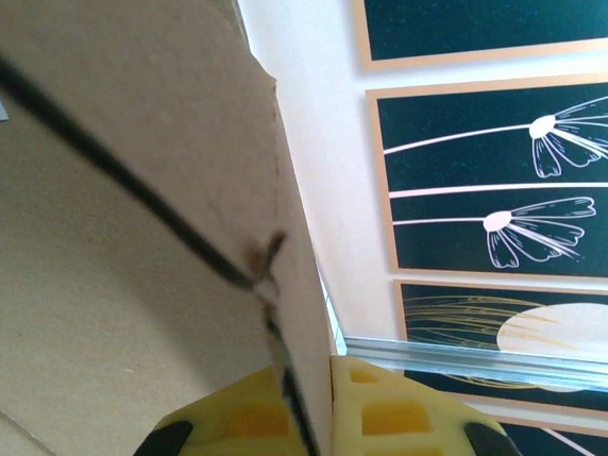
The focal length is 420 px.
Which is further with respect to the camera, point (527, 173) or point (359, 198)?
point (359, 198)

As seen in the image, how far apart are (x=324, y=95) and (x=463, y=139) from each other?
0.16 m

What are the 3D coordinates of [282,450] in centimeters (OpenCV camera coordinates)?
(-0.3, 3.2, 6.1)

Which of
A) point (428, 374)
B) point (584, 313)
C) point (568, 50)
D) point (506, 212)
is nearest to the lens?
point (568, 50)

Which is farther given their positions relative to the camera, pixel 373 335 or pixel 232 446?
pixel 373 335

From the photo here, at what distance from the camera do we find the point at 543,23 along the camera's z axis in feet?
1.14

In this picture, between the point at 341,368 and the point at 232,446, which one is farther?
the point at 341,368

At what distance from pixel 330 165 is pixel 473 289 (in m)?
0.32

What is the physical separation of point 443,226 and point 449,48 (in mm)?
252

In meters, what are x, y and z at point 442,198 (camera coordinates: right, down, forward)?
(0.175, -0.038, 0.525)

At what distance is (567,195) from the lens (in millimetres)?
477

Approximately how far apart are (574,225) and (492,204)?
0.343 ft

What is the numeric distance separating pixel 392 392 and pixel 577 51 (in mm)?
406

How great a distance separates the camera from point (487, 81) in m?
0.40

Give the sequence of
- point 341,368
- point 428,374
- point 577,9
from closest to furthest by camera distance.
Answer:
point 341,368, point 577,9, point 428,374

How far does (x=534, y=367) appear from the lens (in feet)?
2.53

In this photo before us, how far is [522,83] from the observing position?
39.0cm

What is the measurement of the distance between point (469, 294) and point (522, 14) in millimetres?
445

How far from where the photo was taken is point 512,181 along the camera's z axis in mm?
480

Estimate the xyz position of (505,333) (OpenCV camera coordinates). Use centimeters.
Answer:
(35.8, 18.7, 73.6)

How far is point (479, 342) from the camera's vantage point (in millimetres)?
783

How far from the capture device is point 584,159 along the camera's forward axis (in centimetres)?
43.6

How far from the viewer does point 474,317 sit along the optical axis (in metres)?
0.72
